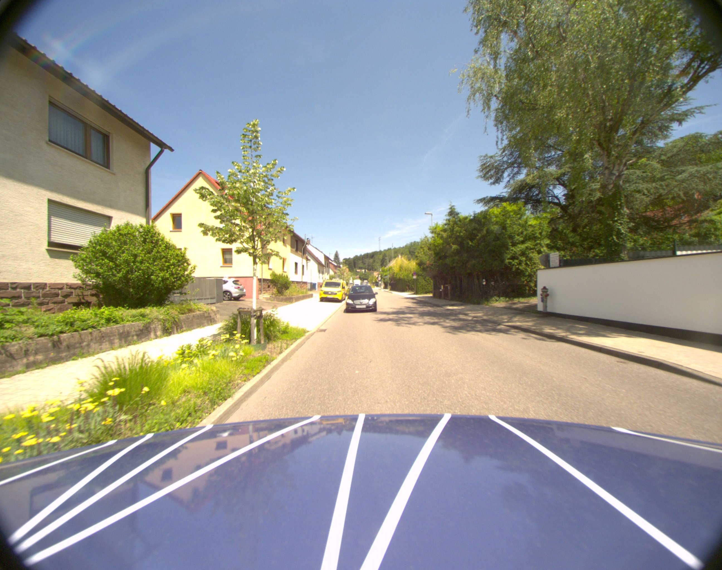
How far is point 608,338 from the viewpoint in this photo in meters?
6.54

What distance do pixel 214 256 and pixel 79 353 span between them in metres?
16.8

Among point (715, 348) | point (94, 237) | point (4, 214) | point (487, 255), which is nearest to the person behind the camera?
point (715, 348)

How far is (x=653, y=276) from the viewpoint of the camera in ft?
19.7

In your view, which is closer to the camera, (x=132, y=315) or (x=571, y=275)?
(x=132, y=315)

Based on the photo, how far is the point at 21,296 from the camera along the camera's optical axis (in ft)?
20.4

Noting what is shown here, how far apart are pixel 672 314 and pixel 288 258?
27.0m

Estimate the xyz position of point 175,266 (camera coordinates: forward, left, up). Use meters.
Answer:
(7.96, 5.88, 0.66)

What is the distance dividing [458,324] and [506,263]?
6.23 m

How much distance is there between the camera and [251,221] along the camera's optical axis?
553 centimetres

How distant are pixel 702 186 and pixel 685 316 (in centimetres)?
1221

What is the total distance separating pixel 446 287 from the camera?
21682 millimetres

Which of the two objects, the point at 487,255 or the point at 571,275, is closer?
the point at 571,275

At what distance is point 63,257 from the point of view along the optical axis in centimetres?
713

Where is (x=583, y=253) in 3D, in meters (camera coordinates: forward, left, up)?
(14.04, -12.25, 1.87)

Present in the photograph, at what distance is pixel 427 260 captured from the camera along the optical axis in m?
21.3

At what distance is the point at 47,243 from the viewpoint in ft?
22.5

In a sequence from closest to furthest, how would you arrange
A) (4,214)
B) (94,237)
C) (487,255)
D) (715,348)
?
(715,348) < (4,214) < (94,237) < (487,255)

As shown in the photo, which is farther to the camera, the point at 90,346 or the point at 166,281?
the point at 166,281

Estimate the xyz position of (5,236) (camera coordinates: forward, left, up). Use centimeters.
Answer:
(597, 840, 121)

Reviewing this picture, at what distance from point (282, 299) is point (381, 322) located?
12008 mm

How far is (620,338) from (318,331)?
8724 mm

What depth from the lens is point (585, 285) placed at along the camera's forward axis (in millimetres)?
7839
